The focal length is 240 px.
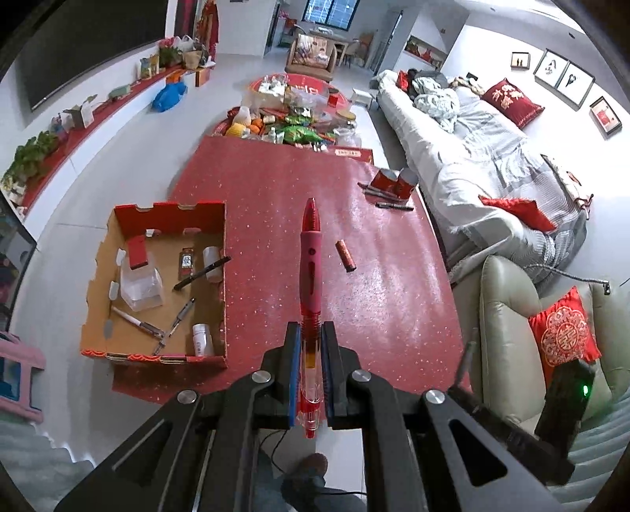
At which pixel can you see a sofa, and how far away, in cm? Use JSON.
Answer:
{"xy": [472, 157], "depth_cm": 138.5}

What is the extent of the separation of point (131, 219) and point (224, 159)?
355 millimetres

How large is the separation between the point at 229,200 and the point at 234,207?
0.03 m

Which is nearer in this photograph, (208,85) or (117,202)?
(117,202)

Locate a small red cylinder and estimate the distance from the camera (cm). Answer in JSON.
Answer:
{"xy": [345, 255], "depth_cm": 56.5}

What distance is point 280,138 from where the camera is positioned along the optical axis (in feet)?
2.86

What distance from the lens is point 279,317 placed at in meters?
0.47

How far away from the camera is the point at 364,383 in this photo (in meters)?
0.07

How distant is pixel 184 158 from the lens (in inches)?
54.82

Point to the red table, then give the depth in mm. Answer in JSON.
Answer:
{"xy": [393, 299], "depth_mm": 552}

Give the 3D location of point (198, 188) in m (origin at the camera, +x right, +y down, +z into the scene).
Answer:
(-0.289, -0.214, 0.572)

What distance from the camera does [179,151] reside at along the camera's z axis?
1416 millimetres

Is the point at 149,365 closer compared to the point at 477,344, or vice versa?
the point at 149,365

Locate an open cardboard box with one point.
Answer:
(97, 307)

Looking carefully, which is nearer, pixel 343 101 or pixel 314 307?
pixel 314 307

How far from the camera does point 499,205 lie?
1.02 metres

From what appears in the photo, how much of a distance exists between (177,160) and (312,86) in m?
1.19

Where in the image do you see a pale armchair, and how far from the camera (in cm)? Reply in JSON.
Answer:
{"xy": [507, 315], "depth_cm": 70.8}

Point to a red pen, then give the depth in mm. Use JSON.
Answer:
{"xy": [310, 260], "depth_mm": 113}

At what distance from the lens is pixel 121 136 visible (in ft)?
4.43

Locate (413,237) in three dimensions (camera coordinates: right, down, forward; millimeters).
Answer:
(313, -93, 666)

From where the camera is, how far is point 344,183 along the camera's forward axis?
712mm

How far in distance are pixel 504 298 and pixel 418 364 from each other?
61.9 centimetres
